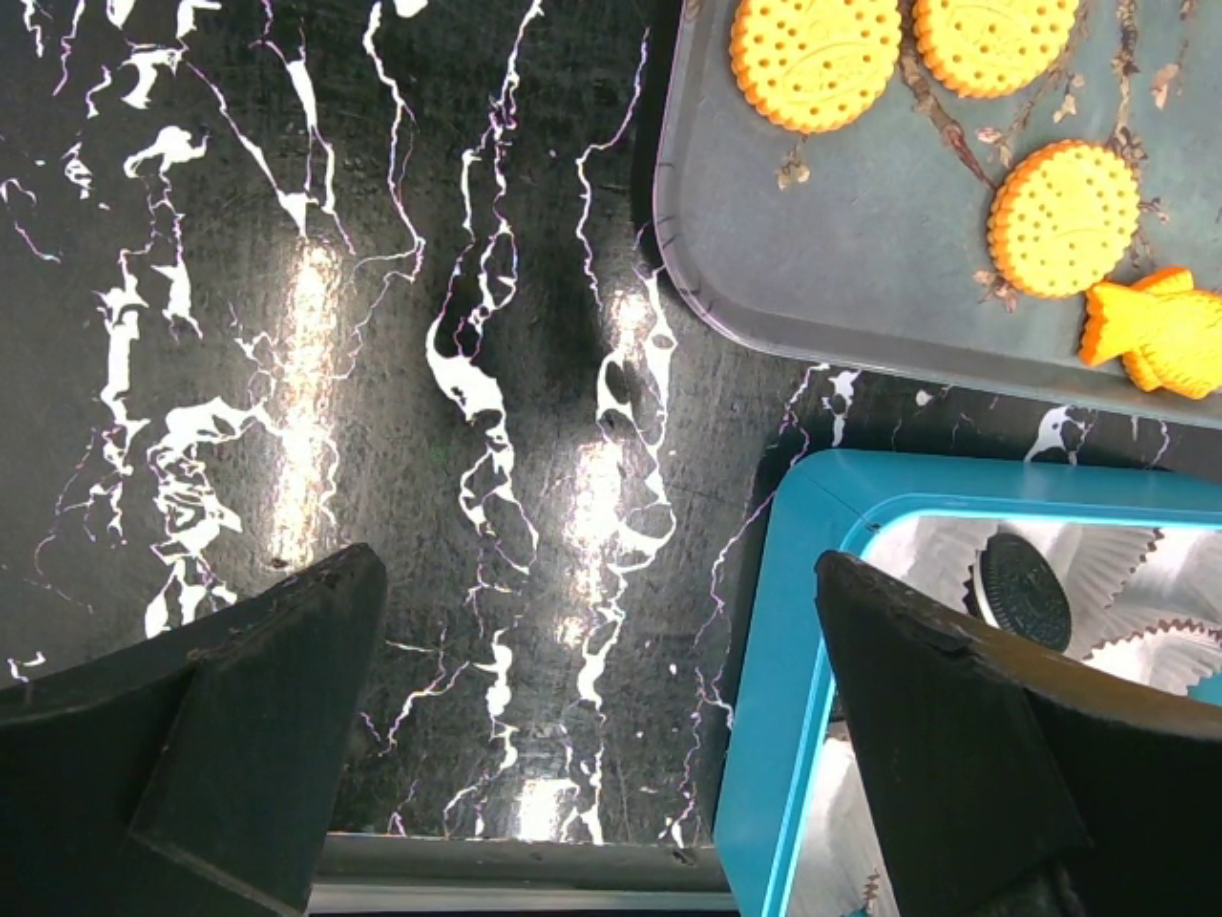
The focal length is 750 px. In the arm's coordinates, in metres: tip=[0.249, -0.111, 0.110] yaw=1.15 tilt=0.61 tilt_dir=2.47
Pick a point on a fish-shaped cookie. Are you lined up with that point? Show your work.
Fish-shaped cookie: pixel (1159, 323)
Going straight down, the gripper lands at: (554, 441)
Offset right in the picture ≈ 0.201 m
Offset up in the picture ≈ 0.040 m
Picture right, in the arm's axes = (cos(yaw), sin(yaw)) = (cos(1.15), sin(1.15)) = (0.408, 0.913)
Picture up, in the arm's axes = (-sin(yaw), cos(yaw)) = (-0.913, 0.408)
Move = offset right × picture right + offset up × picture up = 0.201 × (0.408, 0.913) + 0.040 × (-0.913, 0.408) = (0.045, 0.200) m
New position = tip + move = (0.249, -0.111) + (0.045, 0.200) = (0.294, 0.089) m
Distance to move = √(0.045² + 0.200²) = 0.205 m
Lined up (within 0.02 m)? 0.205 ≥ 0.02, so no
